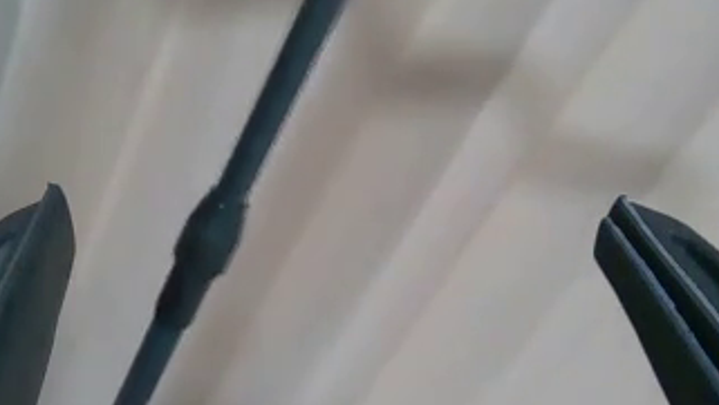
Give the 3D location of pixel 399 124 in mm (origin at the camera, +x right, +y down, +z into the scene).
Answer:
(36, -71, 686)

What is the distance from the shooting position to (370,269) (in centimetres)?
77.4

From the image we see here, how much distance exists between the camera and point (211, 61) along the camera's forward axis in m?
0.623

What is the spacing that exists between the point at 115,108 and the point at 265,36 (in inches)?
5.93

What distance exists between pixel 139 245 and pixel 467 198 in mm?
331

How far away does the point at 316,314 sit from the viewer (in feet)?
2.610

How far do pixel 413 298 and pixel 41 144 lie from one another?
1.334 feet

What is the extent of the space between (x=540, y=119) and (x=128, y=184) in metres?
0.392

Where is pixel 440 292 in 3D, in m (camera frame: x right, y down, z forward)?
(0.085, 0.096, 0.785)

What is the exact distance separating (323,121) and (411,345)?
284 mm

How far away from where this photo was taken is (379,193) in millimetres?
726

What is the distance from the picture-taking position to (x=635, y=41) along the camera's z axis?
669mm

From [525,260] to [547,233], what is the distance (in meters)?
0.036

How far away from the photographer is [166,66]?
62.2 centimetres

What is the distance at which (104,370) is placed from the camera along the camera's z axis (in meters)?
0.812

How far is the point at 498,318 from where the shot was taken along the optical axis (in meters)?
0.797

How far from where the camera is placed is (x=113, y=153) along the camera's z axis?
66.6 centimetres

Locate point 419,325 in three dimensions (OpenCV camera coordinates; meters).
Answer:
(0.065, 0.135, 0.800)
